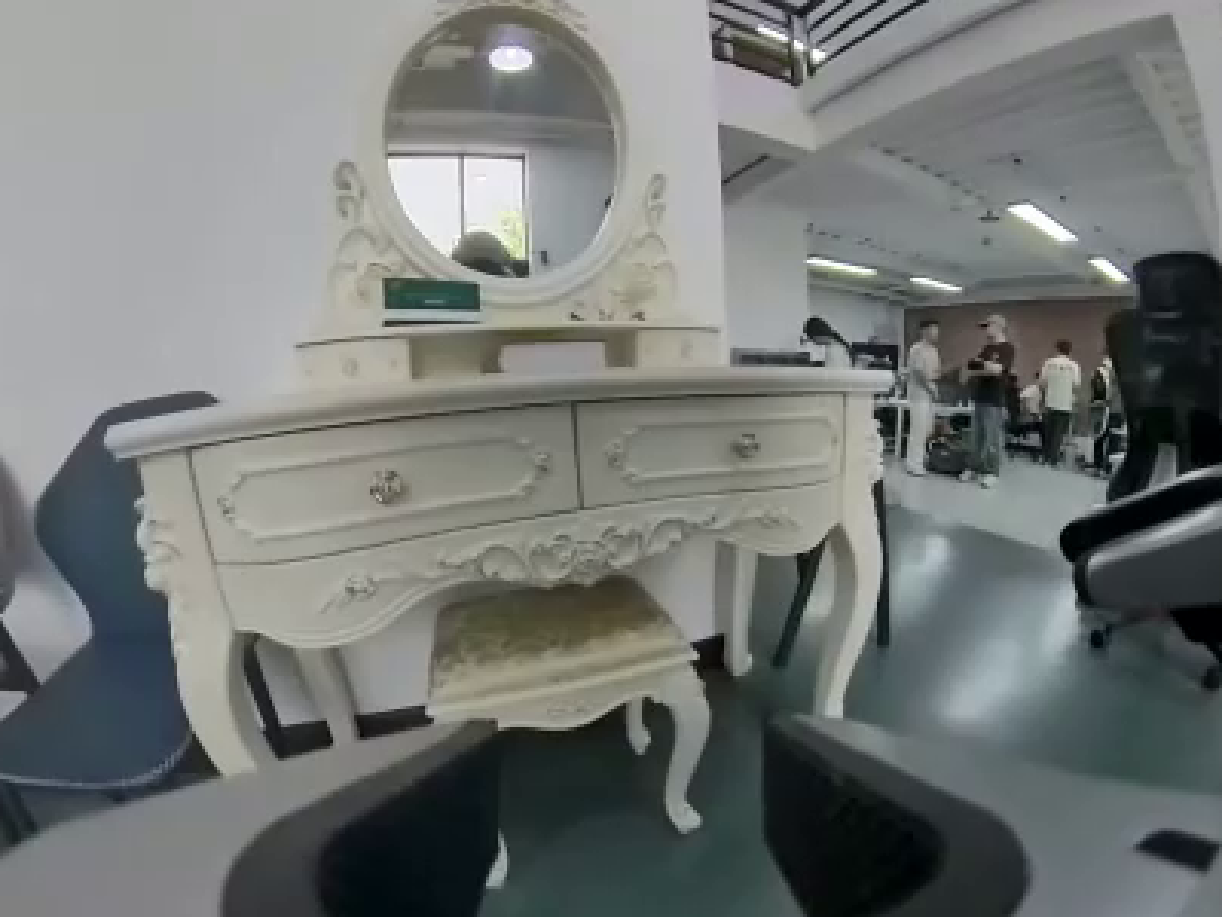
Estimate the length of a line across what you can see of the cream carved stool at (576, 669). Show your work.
True size ≈ 40.2 cm
Opposite edges: (444, 609), (708, 730)
Size in the image = √((708 − 444)² + (730 − 609)²) = 290 px
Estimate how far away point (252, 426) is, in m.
0.315
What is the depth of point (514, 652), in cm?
52.9
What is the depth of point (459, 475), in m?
0.414
